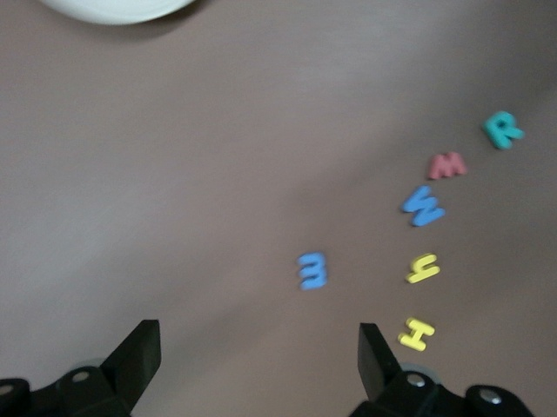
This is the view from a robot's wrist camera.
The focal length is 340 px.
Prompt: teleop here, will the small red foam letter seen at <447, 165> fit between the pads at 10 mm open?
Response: No.

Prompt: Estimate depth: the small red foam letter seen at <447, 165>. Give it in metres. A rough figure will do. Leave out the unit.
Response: 0.35

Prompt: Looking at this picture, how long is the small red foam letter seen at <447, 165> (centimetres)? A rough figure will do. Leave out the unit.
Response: 4

